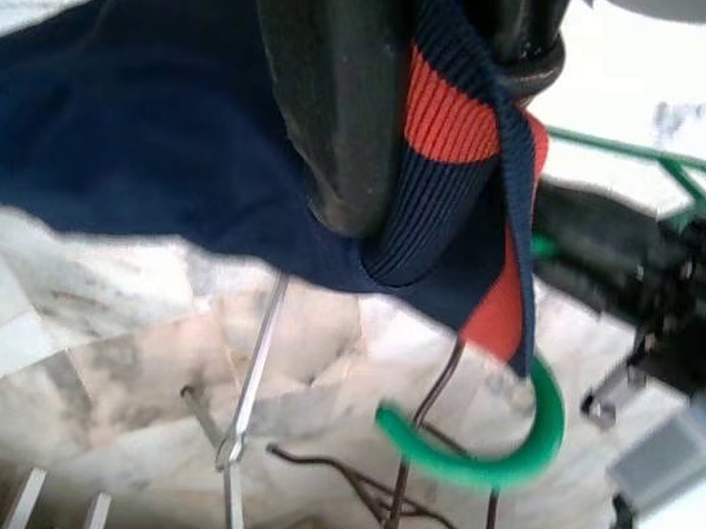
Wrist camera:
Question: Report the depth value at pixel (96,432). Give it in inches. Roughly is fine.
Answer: 48 in

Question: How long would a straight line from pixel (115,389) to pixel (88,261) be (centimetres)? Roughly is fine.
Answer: 34 cm

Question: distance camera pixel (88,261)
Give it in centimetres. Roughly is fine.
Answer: 94 cm

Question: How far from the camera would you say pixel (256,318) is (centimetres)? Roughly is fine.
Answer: 107 cm

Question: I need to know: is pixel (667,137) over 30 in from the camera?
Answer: yes

